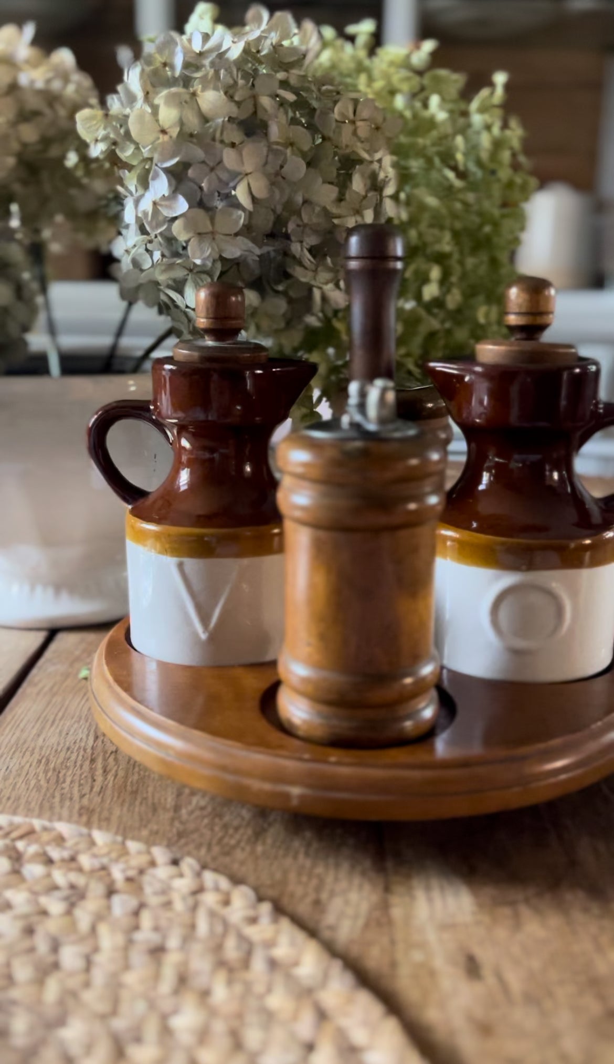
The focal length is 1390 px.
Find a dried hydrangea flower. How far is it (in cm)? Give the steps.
Position in the image: (434, 195)
Edge pixels: (415, 45), (453, 355)
Size in pixels = sqrt((453 - 415)**2 + (355 - 45)**2) = 312 px
Real size ~ 17.6 cm
Depth = focal length * real size / size in pixels = 1390 * 17.6 / 312 = 78.4 cm
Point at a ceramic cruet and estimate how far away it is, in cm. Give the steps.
Position in the image: (207, 494)
Edge pixels: (197, 663), (219, 283)
Size in pixels = sqrt((219 - 197)**2 + (663 - 283)**2) = 381 px
Real size ~ 15.3 cm
Depth = focal length * real size / size in pixels = 1390 * 15.3 / 381 = 55.8 cm
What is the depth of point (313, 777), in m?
0.48
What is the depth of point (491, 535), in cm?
53.9
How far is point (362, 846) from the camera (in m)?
0.50
